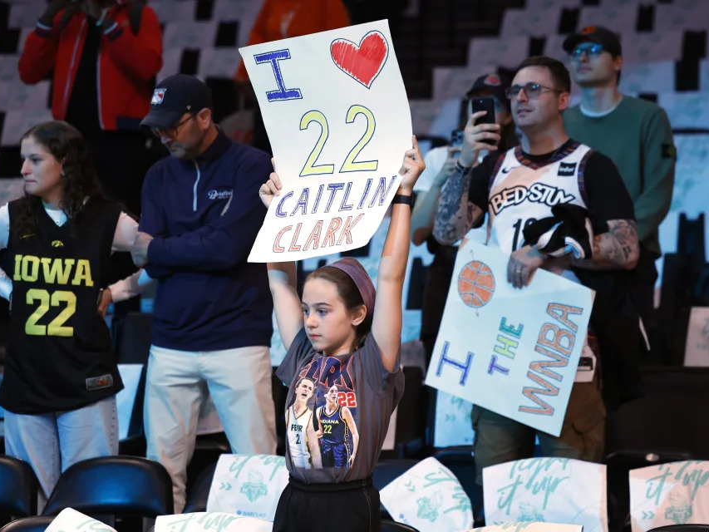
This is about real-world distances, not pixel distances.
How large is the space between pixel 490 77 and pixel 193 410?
69.6 inches

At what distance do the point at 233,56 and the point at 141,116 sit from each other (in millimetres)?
5778

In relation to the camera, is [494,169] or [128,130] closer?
[494,169]

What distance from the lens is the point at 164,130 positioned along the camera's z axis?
7.25m

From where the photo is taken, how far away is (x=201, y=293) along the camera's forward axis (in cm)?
722

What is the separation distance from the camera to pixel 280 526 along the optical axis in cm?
480

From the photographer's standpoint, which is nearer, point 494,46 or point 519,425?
point 519,425

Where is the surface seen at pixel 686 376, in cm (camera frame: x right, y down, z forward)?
(142, 47, 837)

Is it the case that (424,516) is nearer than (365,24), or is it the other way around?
(365,24)

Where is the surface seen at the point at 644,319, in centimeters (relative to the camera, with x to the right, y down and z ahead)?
(120, 22, 811)

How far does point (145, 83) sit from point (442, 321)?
3.83m

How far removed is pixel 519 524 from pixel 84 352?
244 centimetres

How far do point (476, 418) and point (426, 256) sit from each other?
4693 millimetres

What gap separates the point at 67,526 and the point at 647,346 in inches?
97.3

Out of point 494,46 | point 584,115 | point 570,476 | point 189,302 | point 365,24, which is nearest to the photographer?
point 365,24

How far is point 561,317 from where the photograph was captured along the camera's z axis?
646 centimetres

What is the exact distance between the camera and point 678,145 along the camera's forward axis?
12.6 meters

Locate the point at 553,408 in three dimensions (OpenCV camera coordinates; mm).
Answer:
(648, 465, 6392)

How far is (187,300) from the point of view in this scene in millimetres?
7226

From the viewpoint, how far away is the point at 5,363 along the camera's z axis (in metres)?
7.29

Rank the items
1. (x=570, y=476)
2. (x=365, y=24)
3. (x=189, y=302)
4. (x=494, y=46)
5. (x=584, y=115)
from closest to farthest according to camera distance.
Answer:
(x=365, y=24)
(x=570, y=476)
(x=189, y=302)
(x=584, y=115)
(x=494, y=46)

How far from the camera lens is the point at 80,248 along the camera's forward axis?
7.30m

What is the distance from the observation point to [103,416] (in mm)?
7237
